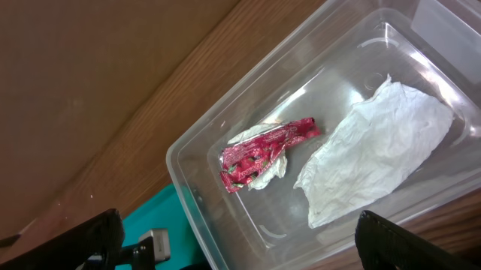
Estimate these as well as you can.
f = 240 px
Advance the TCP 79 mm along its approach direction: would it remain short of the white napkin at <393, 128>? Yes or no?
yes

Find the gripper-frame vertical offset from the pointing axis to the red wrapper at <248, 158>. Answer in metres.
0.090 m down

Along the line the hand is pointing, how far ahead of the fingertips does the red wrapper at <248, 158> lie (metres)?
0.204 m

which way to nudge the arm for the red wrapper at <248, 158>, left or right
right

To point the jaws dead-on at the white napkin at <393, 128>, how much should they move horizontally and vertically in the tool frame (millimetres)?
168 mm to the right, then 33 mm down

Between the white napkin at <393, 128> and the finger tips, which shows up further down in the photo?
the finger tips

